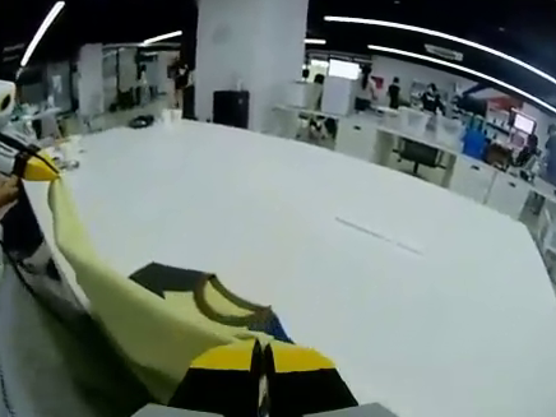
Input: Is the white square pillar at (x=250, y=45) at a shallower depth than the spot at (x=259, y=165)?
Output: no
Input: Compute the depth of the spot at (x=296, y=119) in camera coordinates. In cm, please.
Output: 348 centimetres
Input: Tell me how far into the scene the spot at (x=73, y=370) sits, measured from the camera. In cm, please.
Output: 24 centimetres
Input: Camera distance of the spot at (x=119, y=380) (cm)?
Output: 26 centimetres
